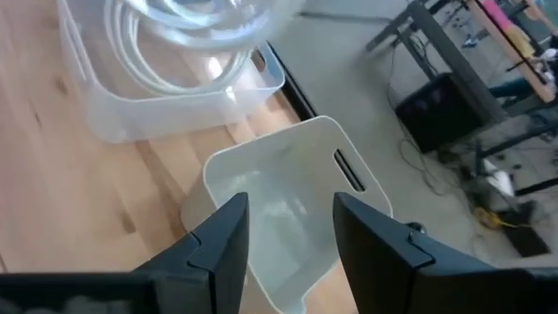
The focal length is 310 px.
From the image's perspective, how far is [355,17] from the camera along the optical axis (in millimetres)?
3129

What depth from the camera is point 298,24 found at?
241.7 cm

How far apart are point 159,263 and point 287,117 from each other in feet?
1.286

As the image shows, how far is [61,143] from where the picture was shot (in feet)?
0.834

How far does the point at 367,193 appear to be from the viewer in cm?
35.3

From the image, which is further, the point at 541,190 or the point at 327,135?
the point at 541,190

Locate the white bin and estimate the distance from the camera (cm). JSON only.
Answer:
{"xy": [280, 201], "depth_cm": 35.8}

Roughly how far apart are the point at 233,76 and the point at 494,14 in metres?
2.727

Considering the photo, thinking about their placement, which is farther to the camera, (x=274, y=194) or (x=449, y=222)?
(x=449, y=222)

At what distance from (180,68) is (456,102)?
2457 mm

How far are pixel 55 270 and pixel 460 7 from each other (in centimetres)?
349.9

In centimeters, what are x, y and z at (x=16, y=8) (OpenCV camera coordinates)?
(-25.4, -14.3, 28.6)

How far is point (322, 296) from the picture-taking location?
0.331m

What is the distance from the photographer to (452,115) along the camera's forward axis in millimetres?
2367

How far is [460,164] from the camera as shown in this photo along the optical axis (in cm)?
285.2

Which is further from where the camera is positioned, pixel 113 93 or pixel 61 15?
pixel 113 93

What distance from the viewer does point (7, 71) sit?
0.839 feet

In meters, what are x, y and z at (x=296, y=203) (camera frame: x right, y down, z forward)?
(0.021, 0.056, 0.369)
